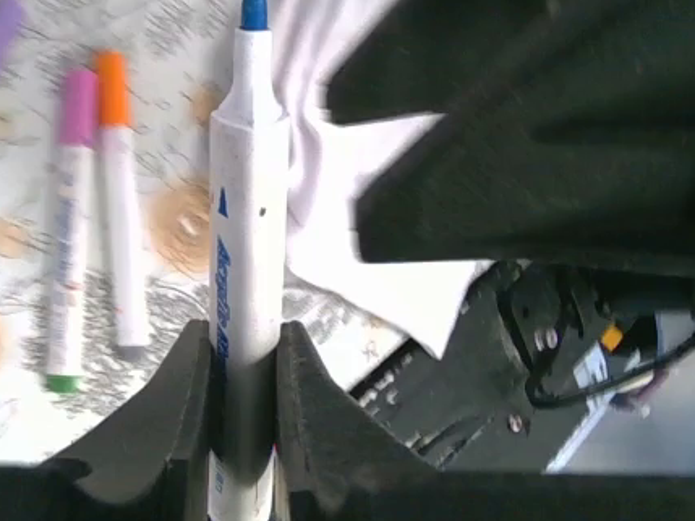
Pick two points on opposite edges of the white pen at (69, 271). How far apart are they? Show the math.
Physical size ≈ 12.3 cm
Edge pixels: (62, 392), (81, 69)
Size in the image = sqrt((81 - 62)^2 + (392 - 69)^2) = 324 px
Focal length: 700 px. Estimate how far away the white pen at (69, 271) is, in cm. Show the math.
Distance = focal length * physical size / size in the image = 700 * 12.3 / 324 = 26.6 cm
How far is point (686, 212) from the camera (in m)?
0.12
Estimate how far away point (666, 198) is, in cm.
11.7
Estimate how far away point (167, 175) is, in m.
0.30
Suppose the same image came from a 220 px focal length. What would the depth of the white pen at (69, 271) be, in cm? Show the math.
Distance = focal length * physical size / size in the image = 220 * 12.3 / 324 = 8.4 cm
